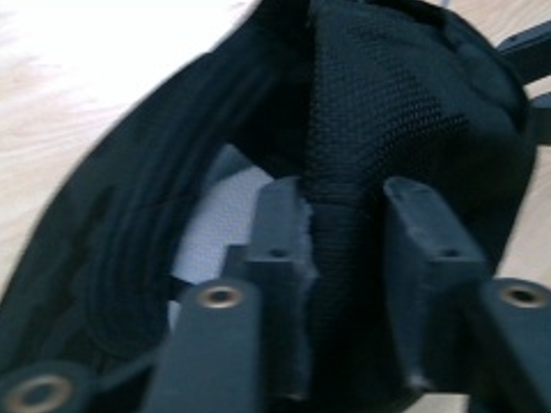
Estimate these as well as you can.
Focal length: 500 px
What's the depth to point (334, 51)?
12 cm
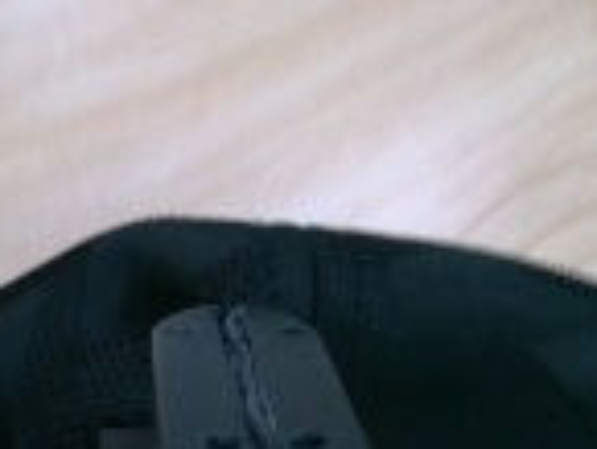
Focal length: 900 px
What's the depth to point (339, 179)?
24 cm
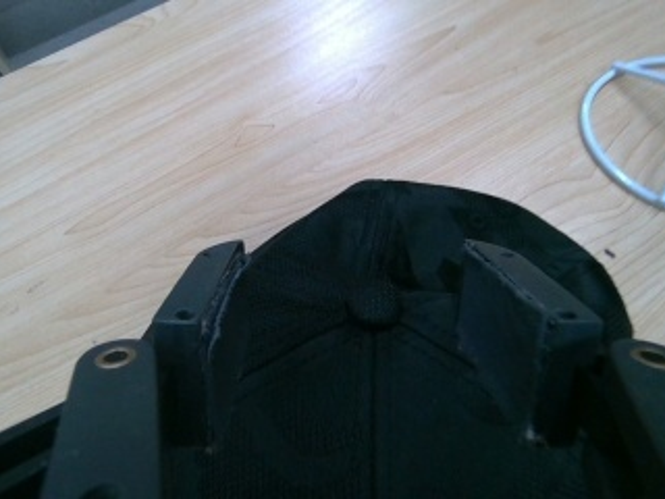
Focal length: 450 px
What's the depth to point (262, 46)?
36 cm
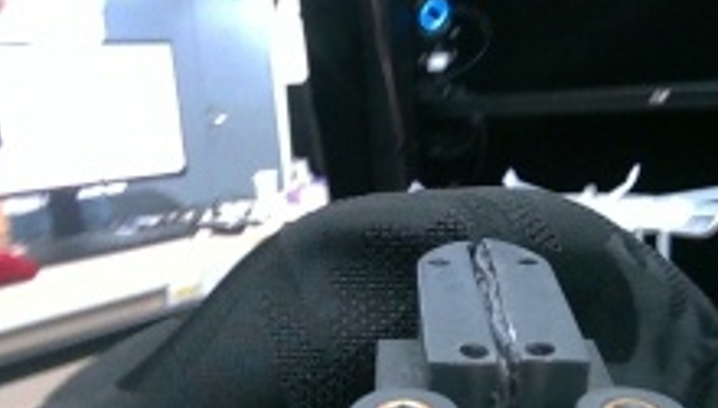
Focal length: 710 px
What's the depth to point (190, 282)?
142 cm
